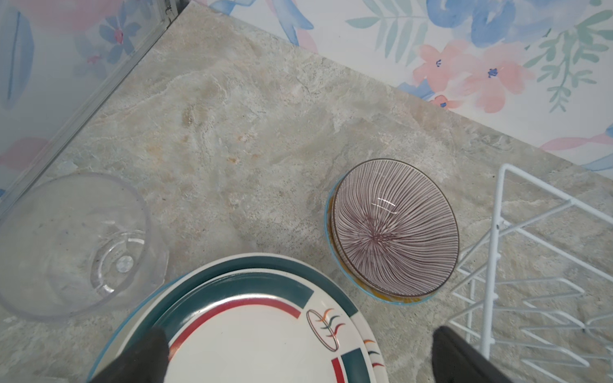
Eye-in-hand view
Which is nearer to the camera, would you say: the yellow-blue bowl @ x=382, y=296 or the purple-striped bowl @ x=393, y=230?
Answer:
yellow-blue bowl
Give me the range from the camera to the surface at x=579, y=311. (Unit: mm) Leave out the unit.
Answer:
316
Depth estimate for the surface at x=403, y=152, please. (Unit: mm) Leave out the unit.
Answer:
352
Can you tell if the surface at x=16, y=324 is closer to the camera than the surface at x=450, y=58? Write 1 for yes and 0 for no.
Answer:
1
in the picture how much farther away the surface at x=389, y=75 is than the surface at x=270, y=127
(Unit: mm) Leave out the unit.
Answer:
79
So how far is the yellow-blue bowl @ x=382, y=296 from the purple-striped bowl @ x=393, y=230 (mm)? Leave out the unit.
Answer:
78
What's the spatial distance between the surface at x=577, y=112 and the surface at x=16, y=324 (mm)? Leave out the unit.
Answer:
637
